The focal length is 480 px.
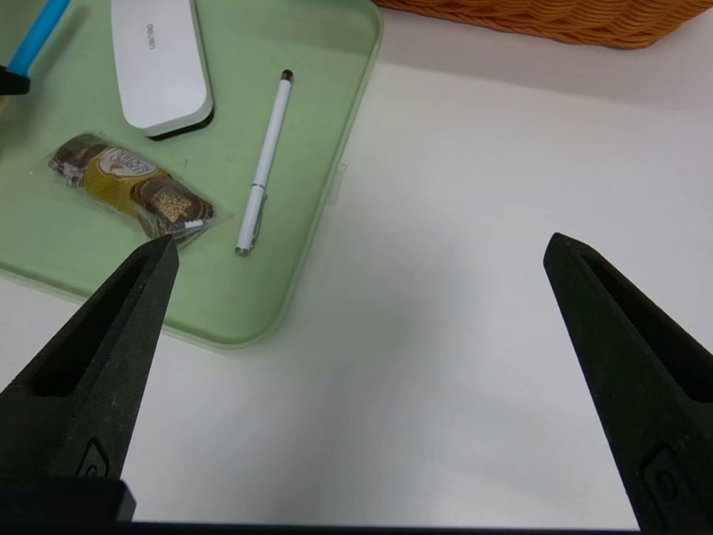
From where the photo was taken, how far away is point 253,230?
1.002ft

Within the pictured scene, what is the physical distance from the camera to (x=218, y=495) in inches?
10.51

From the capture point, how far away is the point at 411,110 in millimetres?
330

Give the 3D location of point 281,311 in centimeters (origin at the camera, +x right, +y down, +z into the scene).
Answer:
(-4.7, 2.7, 29.3)

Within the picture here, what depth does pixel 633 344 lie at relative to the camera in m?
0.084

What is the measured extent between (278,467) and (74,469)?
0.733 ft

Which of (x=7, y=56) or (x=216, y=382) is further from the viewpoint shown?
(x=7, y=56)

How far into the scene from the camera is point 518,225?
0.300 meters

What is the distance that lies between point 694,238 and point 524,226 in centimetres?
9.2

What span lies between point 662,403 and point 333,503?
0.731 ft

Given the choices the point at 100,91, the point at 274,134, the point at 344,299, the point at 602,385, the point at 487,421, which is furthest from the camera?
the point at 100,91

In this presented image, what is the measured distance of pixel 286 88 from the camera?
334mm

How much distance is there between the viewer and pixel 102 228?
32.2 centimetres

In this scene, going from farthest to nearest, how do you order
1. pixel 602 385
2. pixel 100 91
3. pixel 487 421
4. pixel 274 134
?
pixel 100 91 > pixel 274 134 > pixel 487 421 > pixel 602 385

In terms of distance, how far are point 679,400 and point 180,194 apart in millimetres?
278

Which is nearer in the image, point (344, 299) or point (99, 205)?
point (344, 299)

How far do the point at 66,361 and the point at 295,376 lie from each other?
0.700 feet

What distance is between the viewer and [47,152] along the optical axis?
344 millimetres

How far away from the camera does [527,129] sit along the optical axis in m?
0.319

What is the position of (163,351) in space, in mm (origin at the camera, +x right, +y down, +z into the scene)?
(-122, 53, 294)

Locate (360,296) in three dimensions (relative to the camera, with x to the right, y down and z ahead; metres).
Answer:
(0.002, 0.018, 0.295)

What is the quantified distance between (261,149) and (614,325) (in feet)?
0.916

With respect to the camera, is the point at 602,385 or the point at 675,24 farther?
the point at 675,24
